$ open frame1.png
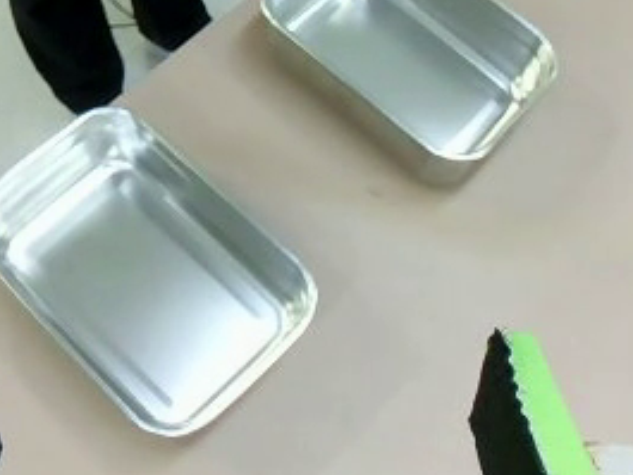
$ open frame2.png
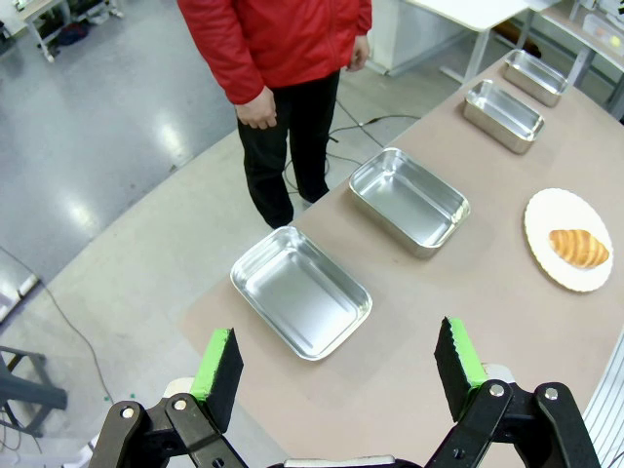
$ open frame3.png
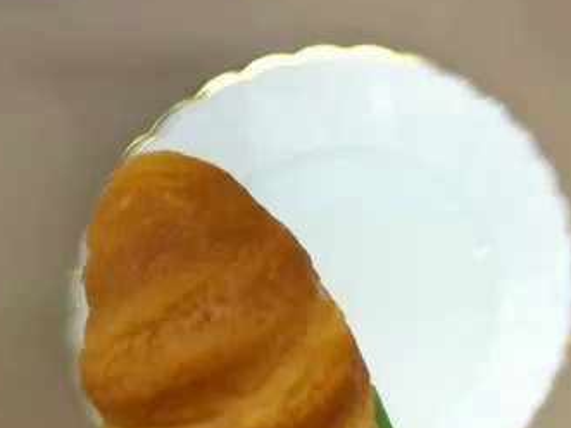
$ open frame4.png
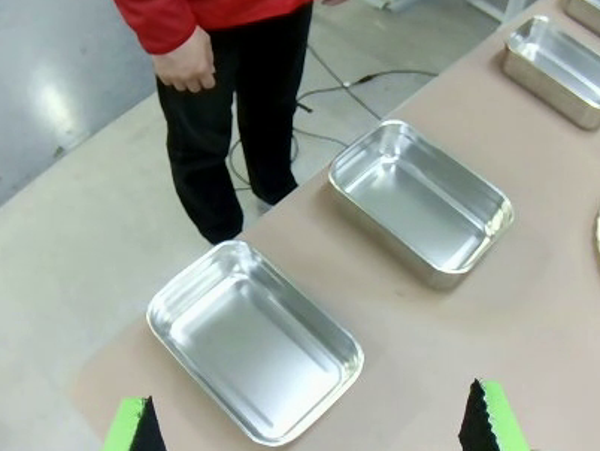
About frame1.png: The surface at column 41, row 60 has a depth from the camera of 52.3 inches.
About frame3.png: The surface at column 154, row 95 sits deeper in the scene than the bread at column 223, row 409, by 5.7 inches.
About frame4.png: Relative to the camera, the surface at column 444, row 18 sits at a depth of 86.5 inches.
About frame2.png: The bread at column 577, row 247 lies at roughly 20.1 inches from the camera.
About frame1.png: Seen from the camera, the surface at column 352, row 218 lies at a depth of 22.0 inches.
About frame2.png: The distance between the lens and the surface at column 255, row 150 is 42.1 inches.
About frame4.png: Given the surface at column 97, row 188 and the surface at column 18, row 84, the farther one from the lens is the surface at column 18, row 84.
